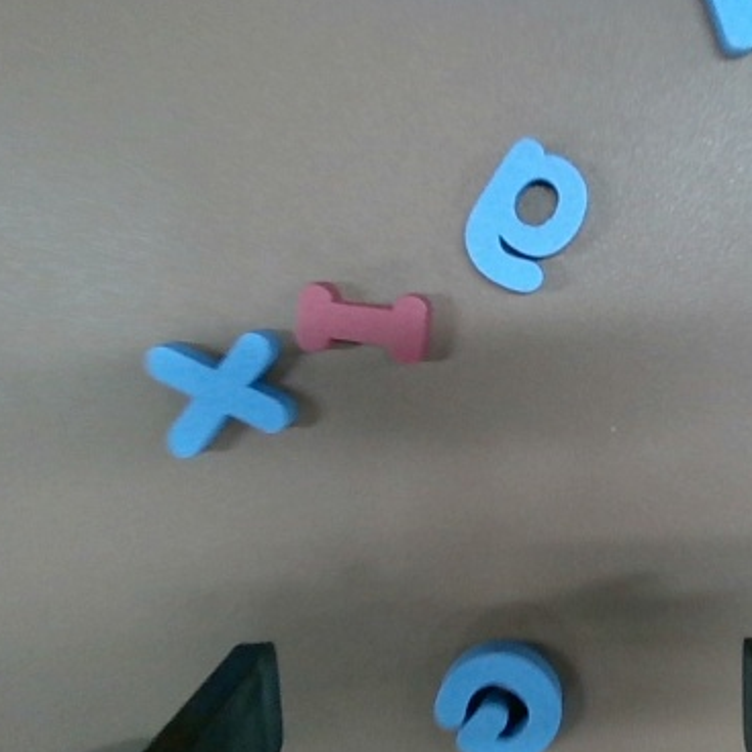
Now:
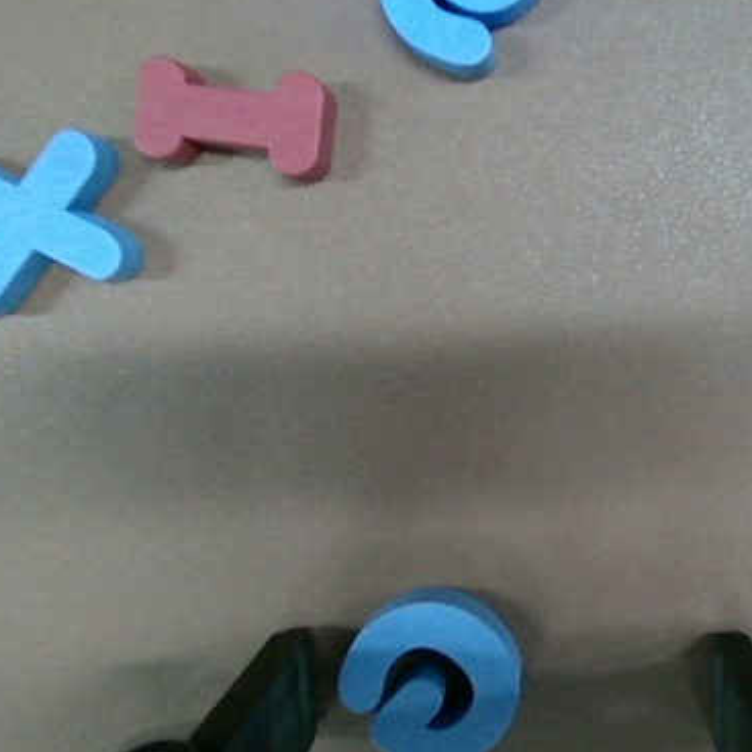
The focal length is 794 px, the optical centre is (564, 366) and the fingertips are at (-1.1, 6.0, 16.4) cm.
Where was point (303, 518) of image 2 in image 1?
[406, 592]
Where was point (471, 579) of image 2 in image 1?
[528, 633]
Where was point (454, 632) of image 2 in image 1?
[514, 673]
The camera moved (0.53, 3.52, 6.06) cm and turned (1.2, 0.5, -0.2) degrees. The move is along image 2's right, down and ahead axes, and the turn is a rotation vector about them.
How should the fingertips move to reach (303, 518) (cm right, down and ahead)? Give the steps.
Match in image 1: (406, 592)
Lens distortion: small
Corrected for the turn = (406, 592) rotated by (-1.2, -0.5, 0.2) degrees = (397, 610)
Shift in x = 397 - 303 = 94 px
Pixels from centre = 397 - 564 = -167 px
Depth = (focal length × move right - pixels from centre × move ahead) / shift = (794 × 0.53 - (-167) × 6.06) / 94 = (420.82 - (-1012.02)) / 94 = 1432.84 / 94 = 15.2 cm
Right of the camera = (x - centre x) × depth / focal length = (303 - 564) × 15.2 / 794 = -5.0 cm
Down from the camera = (y - centre y) × depth / focal length = (518 - 366) × 15.2 / 794 = 2.9 cm
Offset = (right, down, depth) - fingertips = (-5.0, 2.9, 15.2) - (-1.1, 6.0, 16.4) = (-3.9, -3.1, -1.2) cm
Between the fingers? no
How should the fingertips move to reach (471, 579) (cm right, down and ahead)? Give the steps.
Match in image 1: (528, 633)
Lens distortion: small
Corrected for the turn = (528, 633) rotated by (-1.2, -0.5, 0.2) degrees = (520, 652)
Shift in y = 652 - 579 = 73 px
Pixels from centre = 652 - 366 = 286 px
Depth = (focal length × move down - pixels from centre × move ahead) / shift = (794 × 3.52 - 286 × 6.06) / 73 = (2794.88 - 1733.16) / 73 = 1061.72 / 73 = 14.5 cm
Right of the camera = (x - centre x) × depth / focal length = (471 - 564) × 14.5 / 794 = -1.7 cm
Down from the camera = (y - centre y) × depth / focal length = (579 - 366) × 14.5 / 794 = 3.9 cm
Offset = (right, down, depth) - fingertips = (-1.7, 3.9, 14.5) - (-1.1, 6.0, 16.4) = (-0.6, -2.1, -1.9) cm
Between the fingers? no
